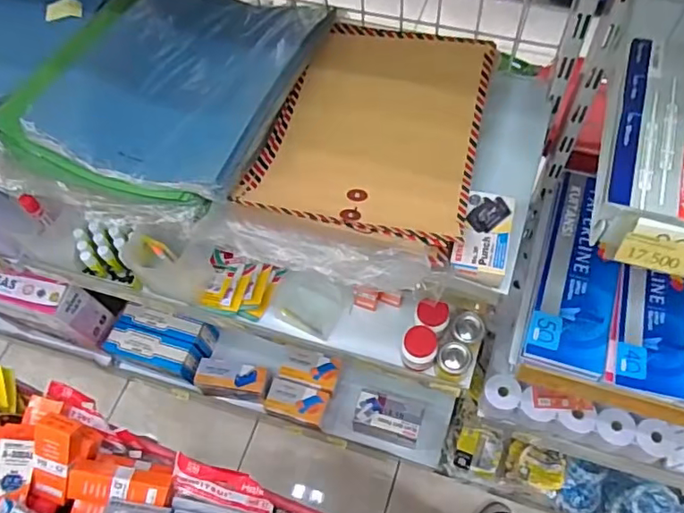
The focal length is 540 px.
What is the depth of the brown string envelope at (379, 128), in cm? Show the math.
Edge pixels: (243, 171), (460, 233)
Physical size ≈ 28.4 cm
Size in the image = sqrt((460 - 243)^2 + (233 - 171)^2) = 226 px
Distance = focal length * physical size / size in the image = 540 * 28.4 / 226 = 67.9 cm
